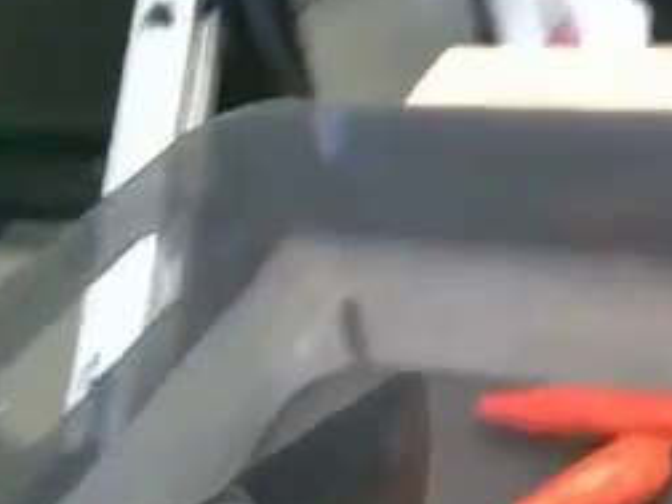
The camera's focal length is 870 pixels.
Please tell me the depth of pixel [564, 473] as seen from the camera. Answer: Estimated at 0.213 m.
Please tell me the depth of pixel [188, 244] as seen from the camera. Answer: Estimated at 0.233 m.
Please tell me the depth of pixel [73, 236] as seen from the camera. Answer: Estimated at 0.200 m.
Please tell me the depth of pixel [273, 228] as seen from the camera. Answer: Estimated at 0.246 m.
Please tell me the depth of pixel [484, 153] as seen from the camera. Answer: Estimated at 0.206 m.
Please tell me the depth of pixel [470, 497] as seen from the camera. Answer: Estimated at 0.211 m.
